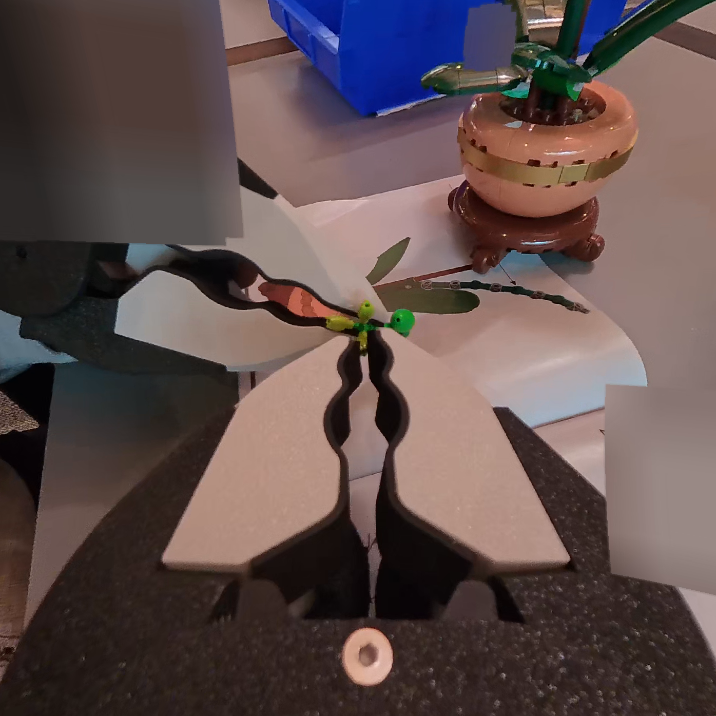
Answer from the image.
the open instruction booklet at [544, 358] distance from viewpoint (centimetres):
19
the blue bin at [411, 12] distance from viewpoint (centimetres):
31
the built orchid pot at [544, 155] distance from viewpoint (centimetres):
18
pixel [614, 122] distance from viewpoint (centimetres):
18
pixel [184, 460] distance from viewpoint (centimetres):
8
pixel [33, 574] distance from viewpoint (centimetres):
16
